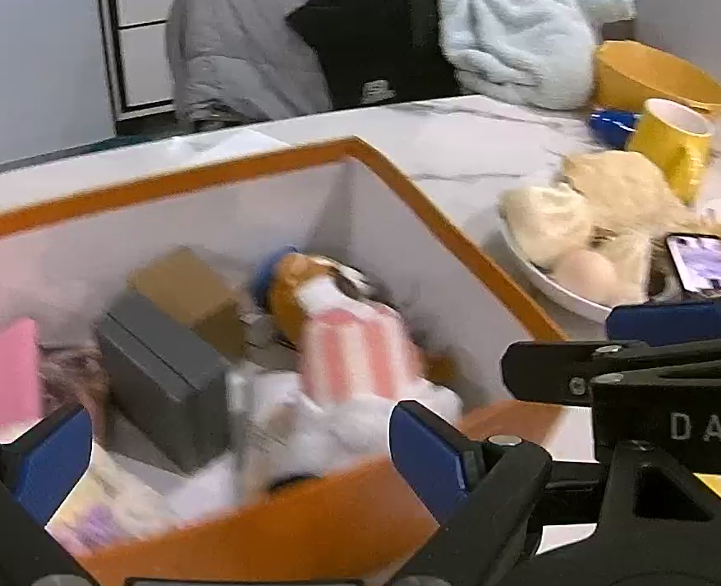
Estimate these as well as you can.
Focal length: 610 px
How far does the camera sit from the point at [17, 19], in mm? 1468 mm
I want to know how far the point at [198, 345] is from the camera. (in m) 0.292 m
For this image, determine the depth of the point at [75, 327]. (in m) 0.359 m
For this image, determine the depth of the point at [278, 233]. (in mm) 397 mm
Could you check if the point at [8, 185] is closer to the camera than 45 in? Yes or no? yes
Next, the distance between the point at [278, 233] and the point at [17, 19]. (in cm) 161.3 cm
